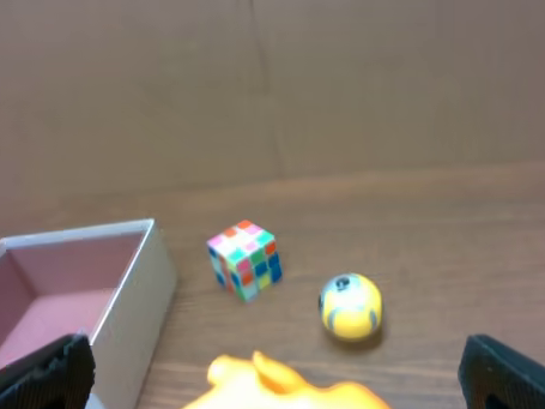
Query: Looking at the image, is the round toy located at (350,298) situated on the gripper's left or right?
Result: right
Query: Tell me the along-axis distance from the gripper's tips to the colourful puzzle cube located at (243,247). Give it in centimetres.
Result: 29.5 centimetres
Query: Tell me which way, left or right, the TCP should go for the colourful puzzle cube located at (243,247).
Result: left
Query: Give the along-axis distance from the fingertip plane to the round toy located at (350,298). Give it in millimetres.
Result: 202 millimetres
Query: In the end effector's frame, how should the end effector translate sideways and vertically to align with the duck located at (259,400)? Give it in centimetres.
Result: 0.8 centimetres left, then 15.0 centimetres down
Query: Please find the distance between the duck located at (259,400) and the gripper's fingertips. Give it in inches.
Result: 7.4 inches
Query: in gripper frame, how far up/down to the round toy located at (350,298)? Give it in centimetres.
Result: 13.3 centimetres down
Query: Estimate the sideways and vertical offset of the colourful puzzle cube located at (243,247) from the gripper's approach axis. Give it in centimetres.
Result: 3.1 centimetres left, then 13.6 centimetres down
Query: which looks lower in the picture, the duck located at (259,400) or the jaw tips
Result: the duck located at (259,400)
